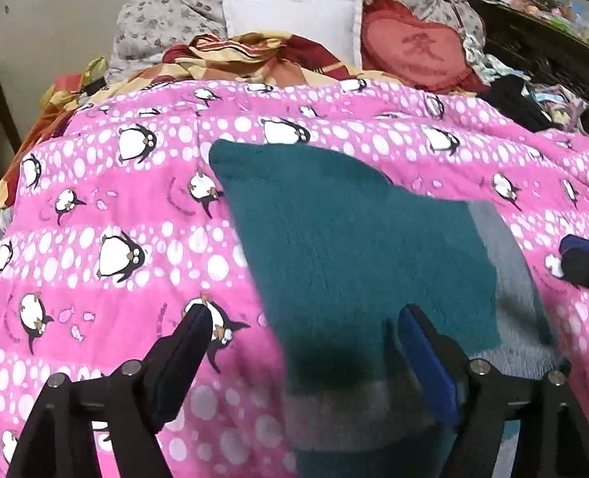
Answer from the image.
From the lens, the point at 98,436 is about 13.6cm away.
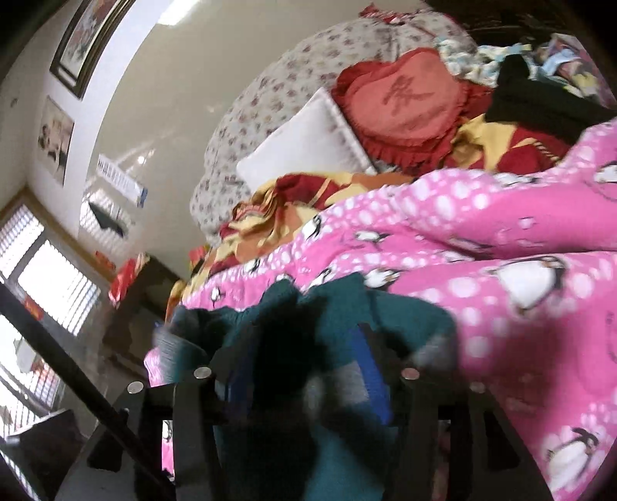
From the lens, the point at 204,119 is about 91.7cm away.
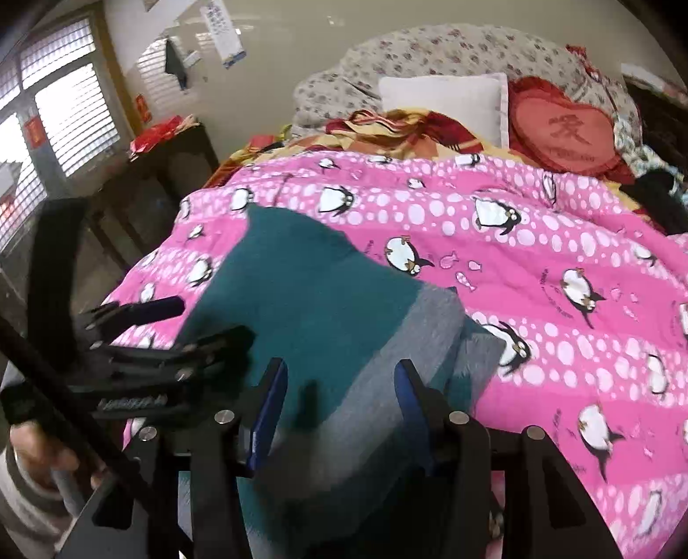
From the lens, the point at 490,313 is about 21.1cm away.
